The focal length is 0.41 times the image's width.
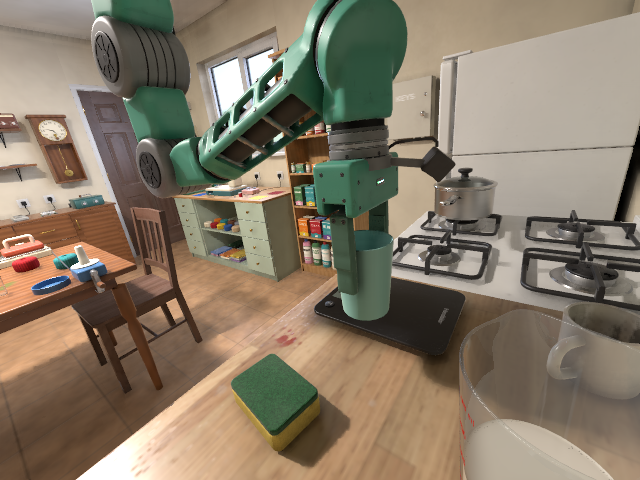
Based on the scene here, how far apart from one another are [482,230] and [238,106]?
80.0 cm

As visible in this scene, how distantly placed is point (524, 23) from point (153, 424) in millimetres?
2201

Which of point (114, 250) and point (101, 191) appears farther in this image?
point (101, 191)

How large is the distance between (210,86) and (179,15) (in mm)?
652

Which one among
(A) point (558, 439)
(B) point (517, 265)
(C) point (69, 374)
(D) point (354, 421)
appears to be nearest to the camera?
(A) point (558, 439)

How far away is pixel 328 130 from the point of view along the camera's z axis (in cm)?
204.4

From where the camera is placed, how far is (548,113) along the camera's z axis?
3.155ft

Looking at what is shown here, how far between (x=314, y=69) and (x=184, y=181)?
283 mm

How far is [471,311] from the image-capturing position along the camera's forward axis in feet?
1.49

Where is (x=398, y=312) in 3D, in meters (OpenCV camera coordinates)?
(0.128, 0.118, 0.444)

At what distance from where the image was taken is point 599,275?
479 millimetres

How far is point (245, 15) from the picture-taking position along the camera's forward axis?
2.47m

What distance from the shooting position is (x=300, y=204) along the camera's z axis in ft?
8.07

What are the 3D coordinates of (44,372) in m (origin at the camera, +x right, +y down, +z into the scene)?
(-1.762, 0.847, 1.747)

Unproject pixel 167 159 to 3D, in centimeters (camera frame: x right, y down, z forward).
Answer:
(-24.4, -12.9, 43.7)

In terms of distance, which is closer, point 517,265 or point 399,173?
point 517,265

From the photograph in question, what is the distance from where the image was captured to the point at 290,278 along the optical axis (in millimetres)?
2605

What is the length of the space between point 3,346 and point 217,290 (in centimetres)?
154.9

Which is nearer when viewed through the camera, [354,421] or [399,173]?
[354,421]

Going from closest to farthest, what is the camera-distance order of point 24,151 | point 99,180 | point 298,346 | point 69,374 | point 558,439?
point 558,439, point 298,346, point 69,374, point 24,151, point 99,180

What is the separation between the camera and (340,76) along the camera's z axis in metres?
0.24

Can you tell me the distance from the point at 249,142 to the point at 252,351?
1.003 ft

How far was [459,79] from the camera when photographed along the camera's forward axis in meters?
1.08
